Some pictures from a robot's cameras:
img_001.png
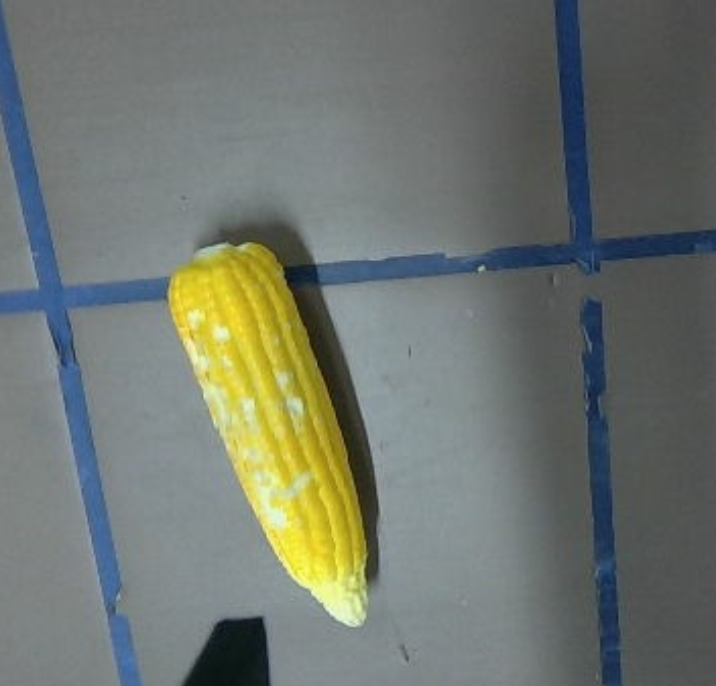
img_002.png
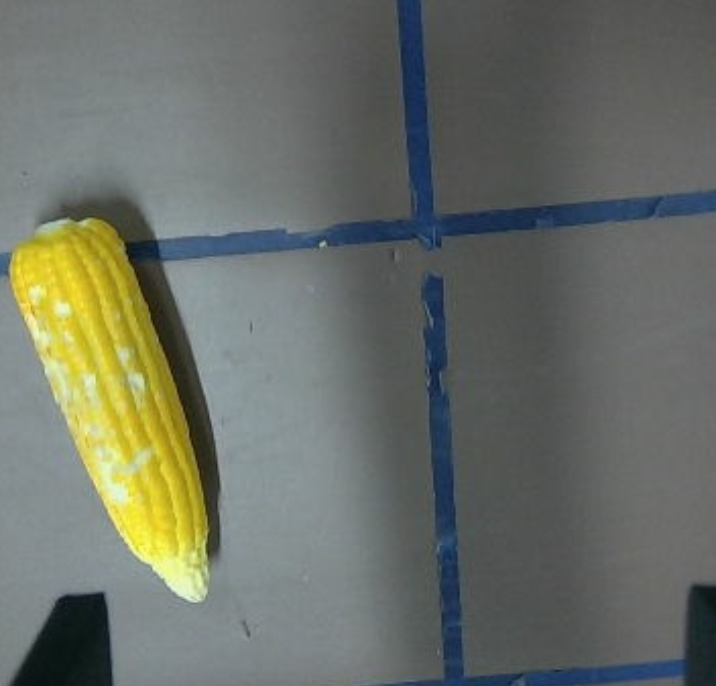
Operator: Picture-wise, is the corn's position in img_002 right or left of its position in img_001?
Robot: left
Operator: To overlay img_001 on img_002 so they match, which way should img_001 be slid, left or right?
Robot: left
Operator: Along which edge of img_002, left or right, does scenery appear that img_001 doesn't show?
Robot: right
